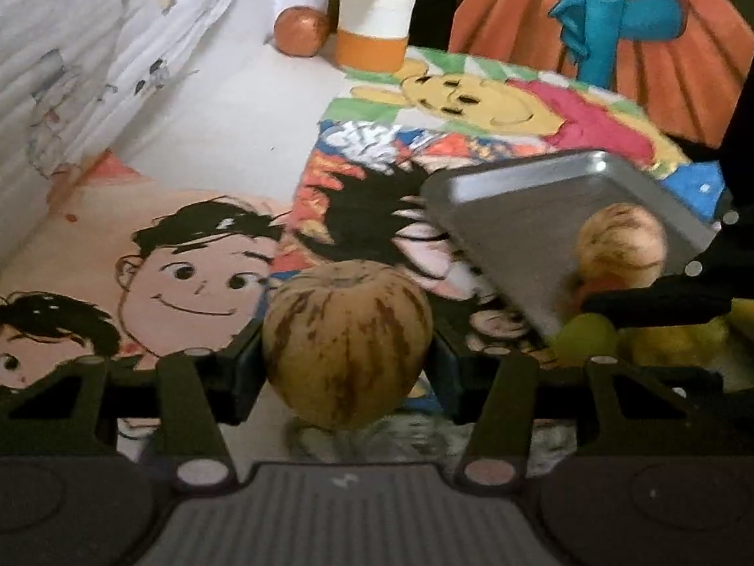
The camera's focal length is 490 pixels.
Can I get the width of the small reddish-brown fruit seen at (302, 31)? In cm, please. about 6.4 centimeters
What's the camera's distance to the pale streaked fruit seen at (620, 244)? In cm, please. about 22.3 centimeters
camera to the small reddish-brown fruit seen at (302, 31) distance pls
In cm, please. about 52.2 centimeters
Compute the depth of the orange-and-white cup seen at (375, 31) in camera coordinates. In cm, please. about 48.7 centimeters
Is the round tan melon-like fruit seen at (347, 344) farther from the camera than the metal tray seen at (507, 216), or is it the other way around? the metal tray
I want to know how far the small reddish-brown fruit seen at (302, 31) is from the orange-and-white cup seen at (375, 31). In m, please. about 0.088 meters
